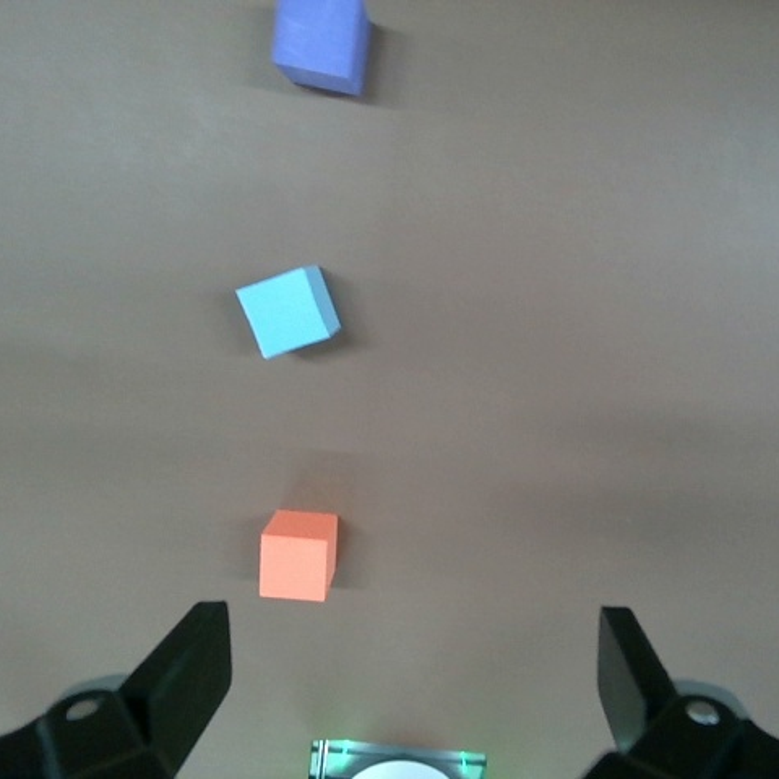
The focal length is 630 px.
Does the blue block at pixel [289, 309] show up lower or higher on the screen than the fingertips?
higher
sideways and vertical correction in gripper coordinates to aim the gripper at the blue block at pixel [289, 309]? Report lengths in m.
0.128 m left, then 0.086 m up
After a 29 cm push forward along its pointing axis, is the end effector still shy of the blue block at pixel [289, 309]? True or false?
true
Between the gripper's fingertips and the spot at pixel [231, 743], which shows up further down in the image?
the spot at pixel [231, 743]
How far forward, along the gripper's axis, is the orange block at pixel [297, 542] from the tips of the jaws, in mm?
399 mm
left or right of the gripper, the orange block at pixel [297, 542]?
left
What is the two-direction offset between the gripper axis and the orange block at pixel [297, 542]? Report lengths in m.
0.135 m left, then 0.125 m down
